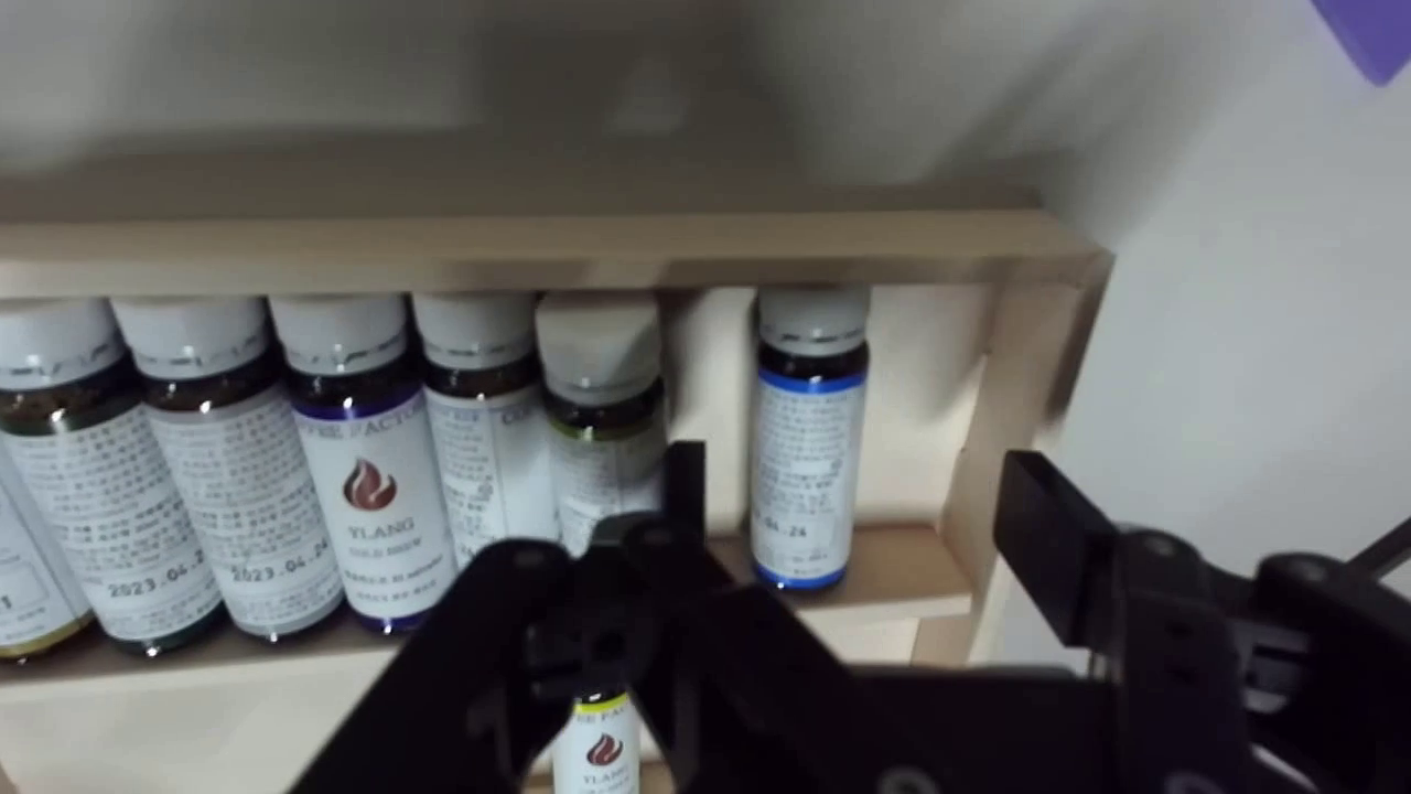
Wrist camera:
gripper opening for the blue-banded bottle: 0.9 in
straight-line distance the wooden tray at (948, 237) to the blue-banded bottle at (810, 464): 2.0 in
